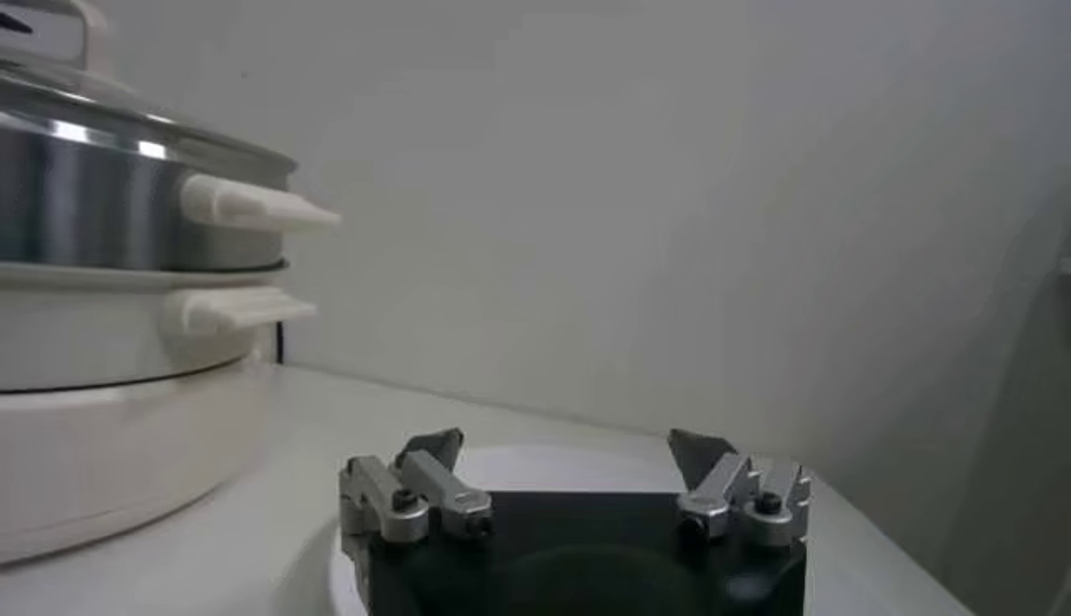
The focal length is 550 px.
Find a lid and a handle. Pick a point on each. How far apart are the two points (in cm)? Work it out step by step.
Lid: pixel (61, 102), depth ~ 23.1 cm
Handle: pixel (221, 201), depth ~ 28.1 cm
Gap in the image plane ~ 5.1 cm
Depth gap = 28.1 - 23.1 = 5.0 cm
Total distance = sqrt(gap in the image plane**2 + depth gap**2) = sqrt(5.1**2 + 5.0**2) = 7.1 cm
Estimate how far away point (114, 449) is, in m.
0.277
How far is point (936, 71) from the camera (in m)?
0.557
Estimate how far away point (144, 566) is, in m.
0.278
